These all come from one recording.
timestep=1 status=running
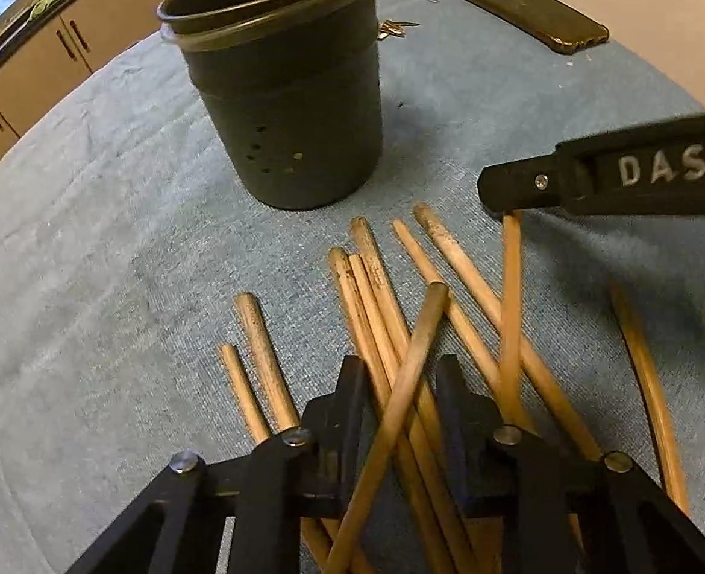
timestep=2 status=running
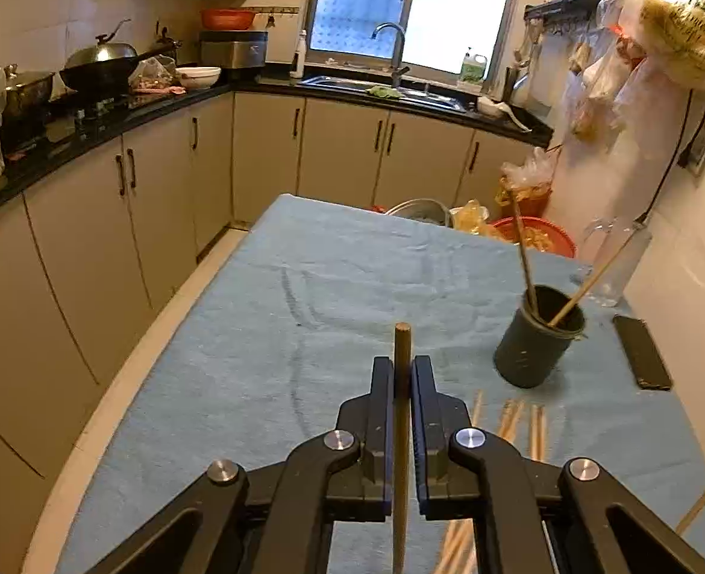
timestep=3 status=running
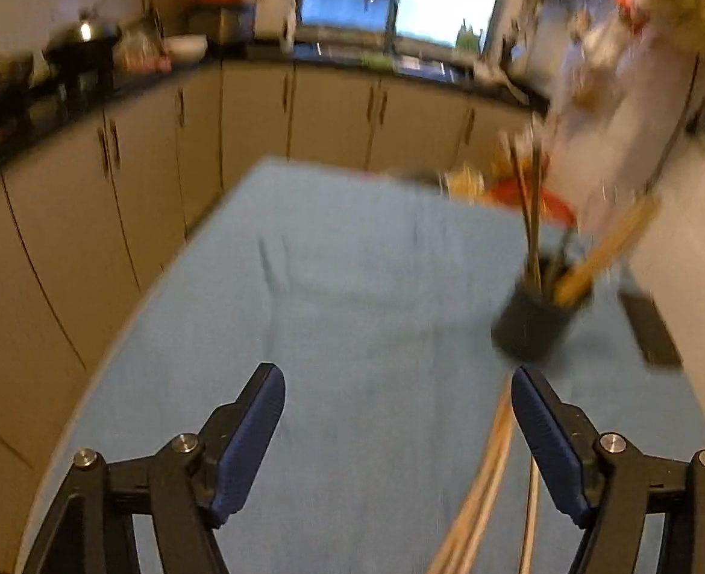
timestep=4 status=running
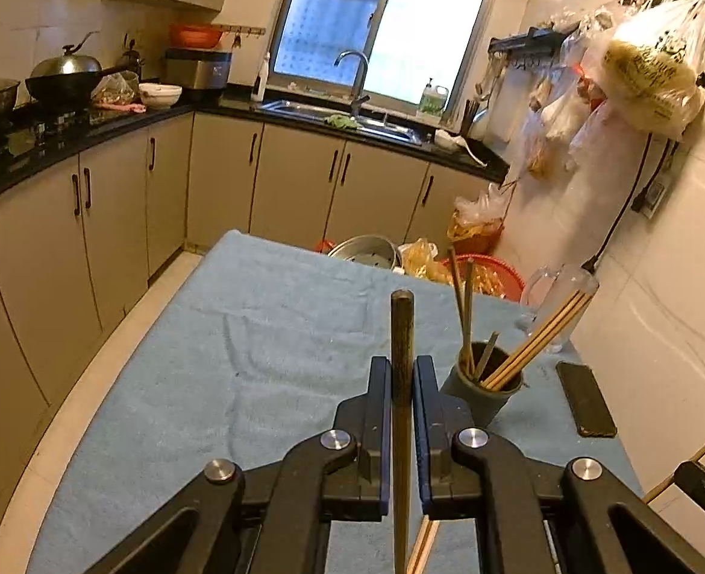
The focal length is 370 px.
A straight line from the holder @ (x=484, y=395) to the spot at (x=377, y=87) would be 78.8 inches long.
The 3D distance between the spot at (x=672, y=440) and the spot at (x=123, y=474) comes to 30.4 inches.
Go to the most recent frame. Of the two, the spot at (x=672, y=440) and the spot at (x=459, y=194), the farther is the spot at (x=459, y=194).
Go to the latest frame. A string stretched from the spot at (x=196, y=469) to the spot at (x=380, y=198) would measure 55.8 inches.
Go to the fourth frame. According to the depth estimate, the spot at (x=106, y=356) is 46.2 inches from the camera.
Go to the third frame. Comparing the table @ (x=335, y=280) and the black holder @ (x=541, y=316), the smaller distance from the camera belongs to the black holder.
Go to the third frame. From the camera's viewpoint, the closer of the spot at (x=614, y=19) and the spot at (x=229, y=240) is the spot at (x=229, y=240).
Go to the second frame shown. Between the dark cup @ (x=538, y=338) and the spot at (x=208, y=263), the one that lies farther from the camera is the spot at (x=208, y=263).
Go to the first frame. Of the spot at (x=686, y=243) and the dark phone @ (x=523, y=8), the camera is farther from the dark phone @ (x=523, y=8).
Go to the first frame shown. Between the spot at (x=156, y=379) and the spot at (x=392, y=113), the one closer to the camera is the spot at (x=156, y=379).
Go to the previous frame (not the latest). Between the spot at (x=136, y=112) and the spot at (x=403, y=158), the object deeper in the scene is the spot at (x=403, y=158).
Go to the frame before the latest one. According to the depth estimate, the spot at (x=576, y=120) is 39.7 inches from the camera.
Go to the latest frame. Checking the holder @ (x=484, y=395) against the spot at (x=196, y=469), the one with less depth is the spot at (x=196, y=469).
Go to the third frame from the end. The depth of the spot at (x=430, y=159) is 59.0 inches.
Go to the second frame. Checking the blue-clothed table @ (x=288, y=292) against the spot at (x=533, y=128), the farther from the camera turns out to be the spot at (x=533, y=128).
